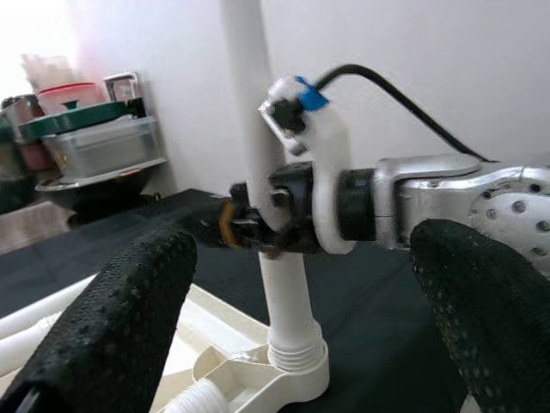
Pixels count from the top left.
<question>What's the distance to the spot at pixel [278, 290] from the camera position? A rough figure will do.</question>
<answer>0.28 m</answer>
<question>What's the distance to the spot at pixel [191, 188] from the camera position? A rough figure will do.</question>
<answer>1.04 m</answer>
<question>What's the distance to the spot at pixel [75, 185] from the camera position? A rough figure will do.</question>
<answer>0.97 m</answer>
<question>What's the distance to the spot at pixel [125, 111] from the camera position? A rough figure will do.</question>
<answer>1.06 m</answer>
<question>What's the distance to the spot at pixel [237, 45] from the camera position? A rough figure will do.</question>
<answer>0.22 m</answer>
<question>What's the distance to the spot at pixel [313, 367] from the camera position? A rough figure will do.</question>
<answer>0.29 m</answer>
